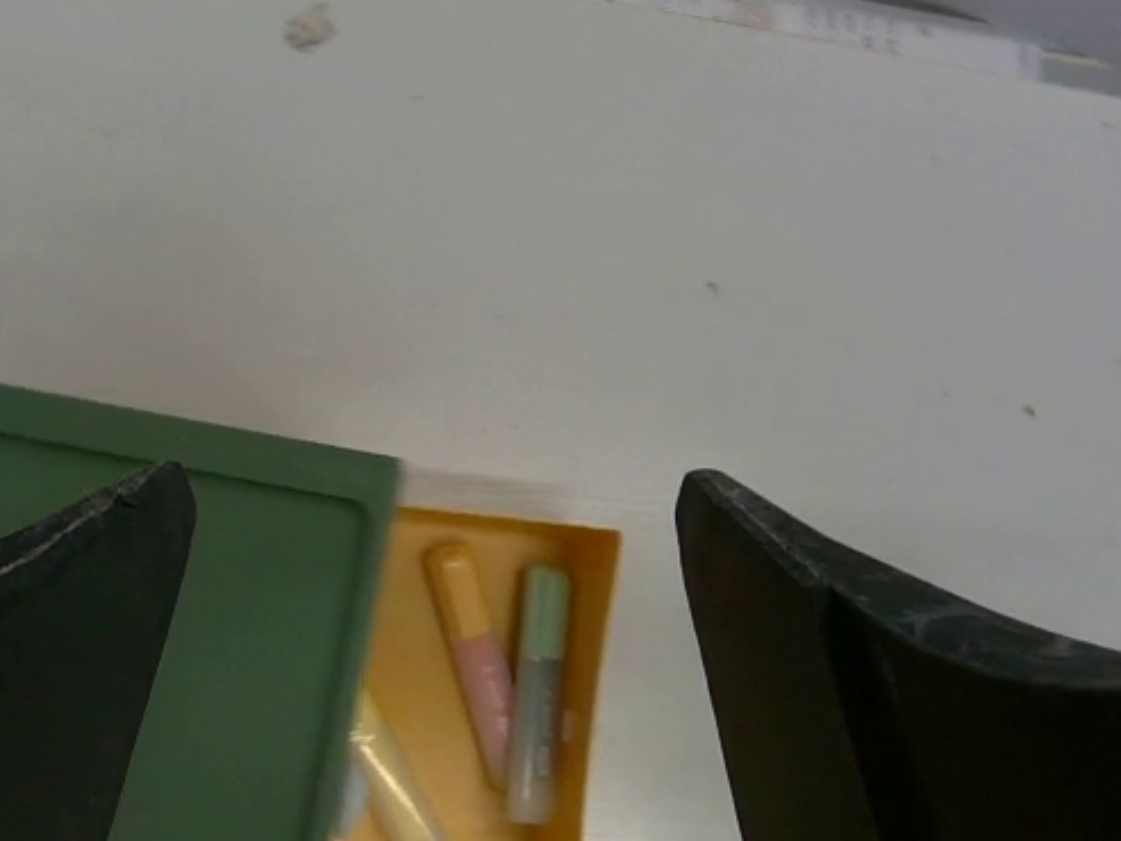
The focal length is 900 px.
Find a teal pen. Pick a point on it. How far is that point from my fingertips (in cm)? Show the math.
Where the fingertips would meet: at (430, 486), depth: about 14.9 cm
Teal pen: at (549, 583), depth: about 43.5 cm
Forward = object depth - fingertip depth = 43.5 - 14.9 = 28.6 cm
Right of the fingertips: about 4.8 cm
Down from the fingertips: about 7.9 cm
Distance = sqrt(forward^2 + right^2 + down^2) = sqrt(28.6^2 + 4.8^2 + 7.9^2) = 30.1 cm
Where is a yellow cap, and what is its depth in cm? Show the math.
Pixel: (451, 569)
Edges: (442, 544), (472, 634)
Span in the image = sqrt((472 - 442)^2 + (634 - 544)^2) = 95 px
Physical span: about 4.5 cm
Depth = focal length * physical span / span in the image = 900 * 4.5 / 95 = 42.6 cm
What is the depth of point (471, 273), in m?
0.481
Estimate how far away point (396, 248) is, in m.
0.477
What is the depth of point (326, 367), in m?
0.460
